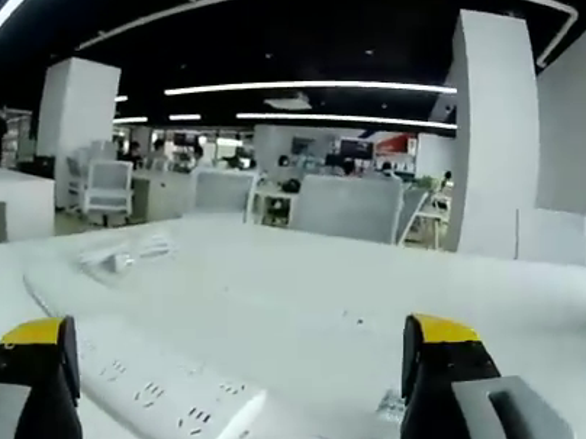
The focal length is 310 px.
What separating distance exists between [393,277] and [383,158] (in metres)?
3.732

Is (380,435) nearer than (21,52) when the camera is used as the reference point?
Yes

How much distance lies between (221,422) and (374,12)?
125.97 inches

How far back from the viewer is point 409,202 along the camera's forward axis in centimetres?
182.6

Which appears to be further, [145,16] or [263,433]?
[145,16]

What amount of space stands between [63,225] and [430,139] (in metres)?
4.700

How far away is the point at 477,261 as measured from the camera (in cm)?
80.0

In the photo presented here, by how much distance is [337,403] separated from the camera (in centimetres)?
26.0

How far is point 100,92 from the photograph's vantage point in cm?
337.7

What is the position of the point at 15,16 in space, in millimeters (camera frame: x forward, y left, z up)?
(2032, 3487, 2595)

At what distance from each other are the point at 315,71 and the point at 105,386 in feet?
14.124

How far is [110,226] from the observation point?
2.839 meters

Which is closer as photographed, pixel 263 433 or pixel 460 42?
pixel 263 433

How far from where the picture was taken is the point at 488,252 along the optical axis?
205.0cm

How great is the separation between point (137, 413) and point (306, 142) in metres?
4.346

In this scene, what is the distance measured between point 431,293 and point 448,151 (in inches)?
151.95

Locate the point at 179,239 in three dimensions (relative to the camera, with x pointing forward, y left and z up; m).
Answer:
(0.769, 0.297, -0.057)

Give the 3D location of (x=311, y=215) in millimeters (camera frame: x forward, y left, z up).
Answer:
(1290, -76, 18)

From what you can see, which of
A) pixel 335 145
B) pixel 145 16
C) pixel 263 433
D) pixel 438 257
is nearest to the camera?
pixel 263 433

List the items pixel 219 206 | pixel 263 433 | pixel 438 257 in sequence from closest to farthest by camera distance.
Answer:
pixel 263 433, pixel 438 257, pixel 219 206

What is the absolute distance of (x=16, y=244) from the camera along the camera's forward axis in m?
0.477

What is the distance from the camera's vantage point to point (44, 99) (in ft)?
10.038

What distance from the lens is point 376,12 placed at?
7.868 ft
